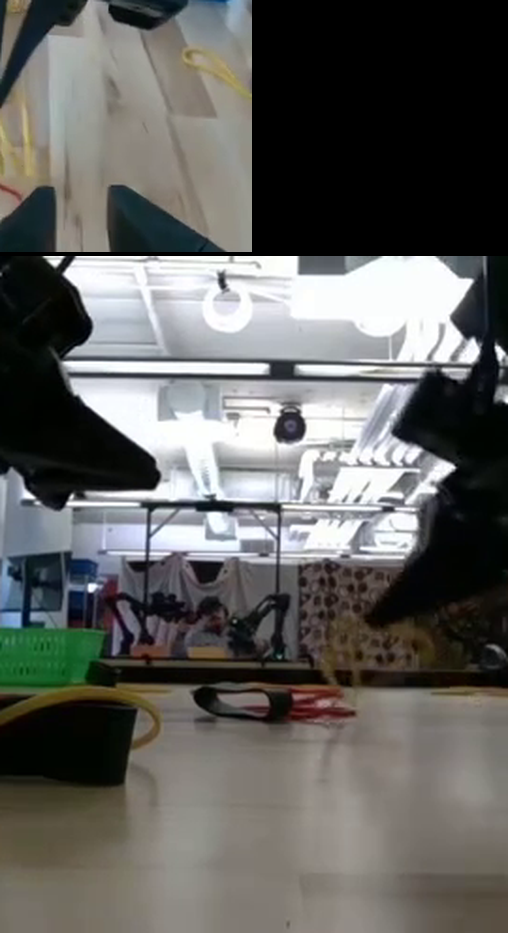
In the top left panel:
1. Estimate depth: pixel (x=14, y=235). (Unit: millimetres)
74
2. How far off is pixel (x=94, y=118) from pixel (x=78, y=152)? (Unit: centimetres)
3.9
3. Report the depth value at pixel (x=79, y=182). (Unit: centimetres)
28.3
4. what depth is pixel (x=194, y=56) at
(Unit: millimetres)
420
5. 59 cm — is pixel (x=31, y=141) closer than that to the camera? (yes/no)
Yes
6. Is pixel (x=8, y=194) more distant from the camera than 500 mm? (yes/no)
No
